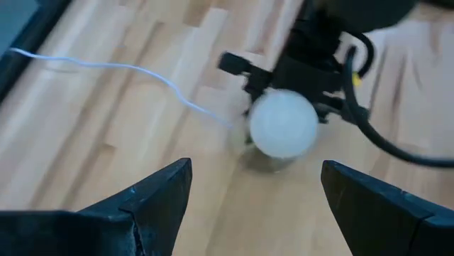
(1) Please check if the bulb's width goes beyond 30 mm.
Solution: yes
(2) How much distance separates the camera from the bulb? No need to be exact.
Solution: 197 mm
